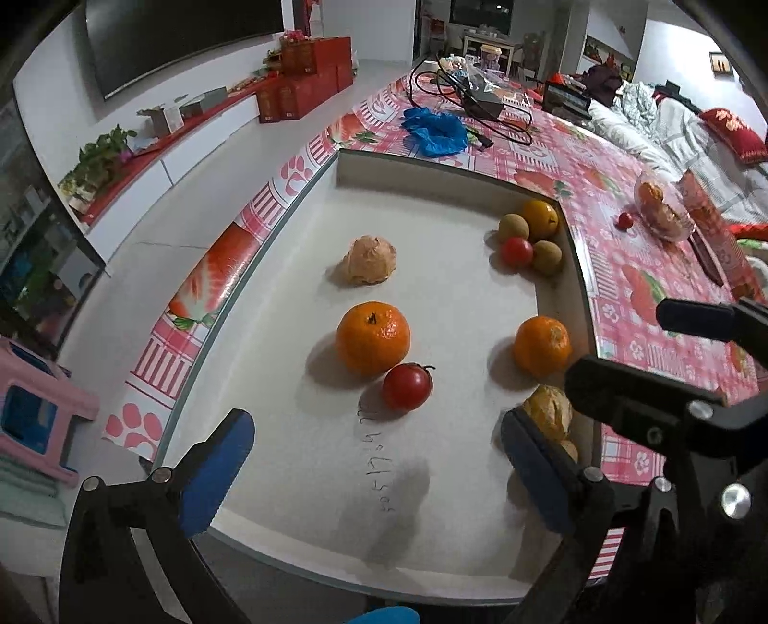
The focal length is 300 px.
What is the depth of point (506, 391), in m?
0.16
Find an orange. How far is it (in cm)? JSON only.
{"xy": [372, 337], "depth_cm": 13.7}
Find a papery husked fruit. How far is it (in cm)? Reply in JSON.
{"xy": [369, 260], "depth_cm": 17.8}
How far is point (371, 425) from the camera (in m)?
0.15
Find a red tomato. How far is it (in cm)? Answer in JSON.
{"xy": [407, 387], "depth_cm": 13.6}
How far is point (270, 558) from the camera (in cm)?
8.7
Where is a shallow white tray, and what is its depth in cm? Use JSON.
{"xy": [431, 210], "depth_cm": 23.5}
